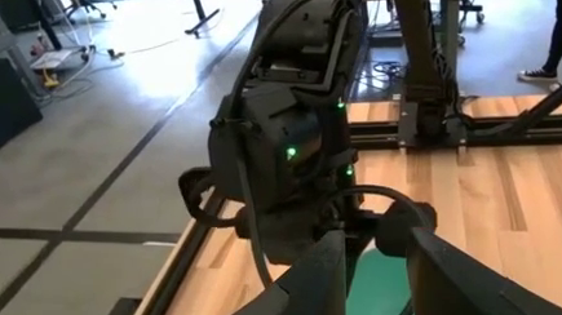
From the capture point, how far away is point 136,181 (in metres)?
2.678

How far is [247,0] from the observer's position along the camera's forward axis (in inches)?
221.13

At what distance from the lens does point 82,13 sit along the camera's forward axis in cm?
573.5

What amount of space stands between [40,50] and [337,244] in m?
5.619

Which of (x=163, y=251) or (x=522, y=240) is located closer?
(x=522, y=240)

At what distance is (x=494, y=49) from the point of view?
10.684 ft

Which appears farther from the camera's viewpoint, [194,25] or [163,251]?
[194,25]

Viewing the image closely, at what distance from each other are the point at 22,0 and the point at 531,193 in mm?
5349

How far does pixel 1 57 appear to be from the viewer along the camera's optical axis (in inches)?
148.89

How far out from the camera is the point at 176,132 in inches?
122.99

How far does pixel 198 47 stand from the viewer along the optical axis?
15.286ft

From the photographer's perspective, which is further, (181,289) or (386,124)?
(386,124)

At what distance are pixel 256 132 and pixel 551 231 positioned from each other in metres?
0.499

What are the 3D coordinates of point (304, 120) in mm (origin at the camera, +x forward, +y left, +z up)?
(294, -17, 25)

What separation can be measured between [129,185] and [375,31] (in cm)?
225.4

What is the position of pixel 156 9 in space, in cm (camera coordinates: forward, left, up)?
(570.1, 157.1, 190.0)

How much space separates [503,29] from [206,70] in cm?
273.6

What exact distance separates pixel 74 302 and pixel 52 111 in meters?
2.467

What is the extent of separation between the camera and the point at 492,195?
2.092 feet

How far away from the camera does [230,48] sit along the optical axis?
14.551 feet

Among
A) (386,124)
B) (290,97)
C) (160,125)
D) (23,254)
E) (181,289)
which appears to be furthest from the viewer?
(160,125)

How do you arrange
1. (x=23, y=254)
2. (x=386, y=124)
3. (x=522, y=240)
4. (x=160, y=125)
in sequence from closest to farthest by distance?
1. (x=522, y=240)
2. (x=386, y=124)
3. (x=23, y=254)
4. (x=160, y=125)

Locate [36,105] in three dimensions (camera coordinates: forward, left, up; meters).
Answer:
(3.823, 2.041, 0.436)
